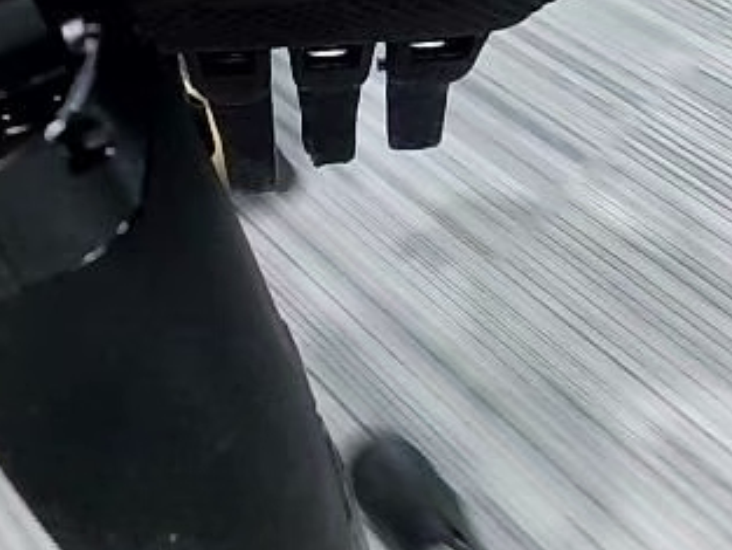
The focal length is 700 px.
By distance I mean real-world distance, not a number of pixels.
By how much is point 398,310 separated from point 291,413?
50.6 centimetres

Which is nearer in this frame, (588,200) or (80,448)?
(80,448)

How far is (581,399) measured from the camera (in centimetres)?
58.3

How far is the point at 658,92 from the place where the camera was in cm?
64.0

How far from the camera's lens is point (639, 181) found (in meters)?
0.621

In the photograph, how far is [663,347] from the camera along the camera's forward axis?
58.8 cm

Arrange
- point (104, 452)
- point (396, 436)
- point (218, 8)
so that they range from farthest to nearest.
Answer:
point (396, 436) > point (104, 452) > point (218, 8)

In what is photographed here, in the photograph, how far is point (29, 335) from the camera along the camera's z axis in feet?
0.229

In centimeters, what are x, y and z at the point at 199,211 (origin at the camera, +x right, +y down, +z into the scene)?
(-1.9, -0.7, 7.7)

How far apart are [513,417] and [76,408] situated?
0.533m

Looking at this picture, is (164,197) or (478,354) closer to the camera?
(164,197)

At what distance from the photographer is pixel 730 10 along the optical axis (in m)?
0.654

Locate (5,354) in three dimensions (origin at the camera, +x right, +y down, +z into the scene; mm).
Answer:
(-38, 9, 70)

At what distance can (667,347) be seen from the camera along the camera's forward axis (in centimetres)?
58.8

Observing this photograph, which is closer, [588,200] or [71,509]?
[71,509]

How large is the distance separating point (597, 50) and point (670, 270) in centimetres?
20.5

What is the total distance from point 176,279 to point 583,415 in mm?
545

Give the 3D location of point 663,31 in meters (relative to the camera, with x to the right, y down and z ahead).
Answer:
(0.256, -0.215, 0.655)

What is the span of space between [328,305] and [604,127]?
28.0cm

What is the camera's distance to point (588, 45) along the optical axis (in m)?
0.657

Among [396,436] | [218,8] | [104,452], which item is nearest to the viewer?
[218,8]

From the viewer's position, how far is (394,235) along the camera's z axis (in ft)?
2.061

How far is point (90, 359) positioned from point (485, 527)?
1.747ft
